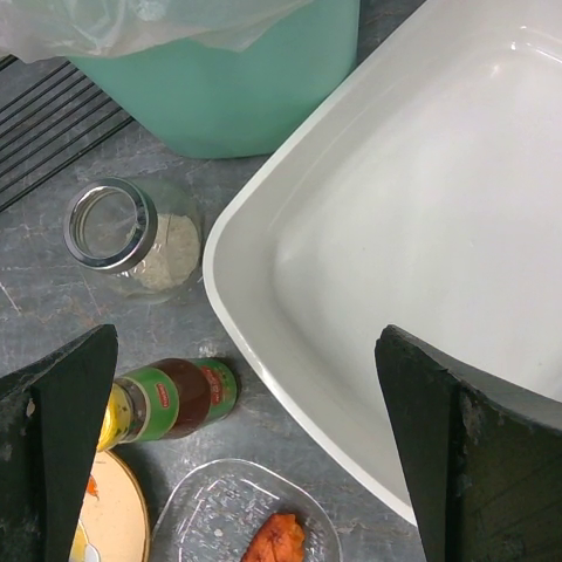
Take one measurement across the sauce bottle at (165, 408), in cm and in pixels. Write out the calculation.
Physical size ≈ 4.6 cm
Edges: (158, 361), (171, 439)
Apparent size = √((171 - 158)² + (439 - 361)²) = 79 px
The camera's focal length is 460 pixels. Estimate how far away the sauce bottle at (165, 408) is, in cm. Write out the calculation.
Depth = focal length · physical size / apparent size = 460 · 4.6 / 79 = 26.8 cm
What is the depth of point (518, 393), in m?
0.09
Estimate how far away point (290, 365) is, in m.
0.34
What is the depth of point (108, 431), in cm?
20.5
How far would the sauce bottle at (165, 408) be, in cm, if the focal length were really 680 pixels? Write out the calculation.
Depth = focal length · physical size / apparent size = 680 · 4.6 / 79 = 39.6 cm
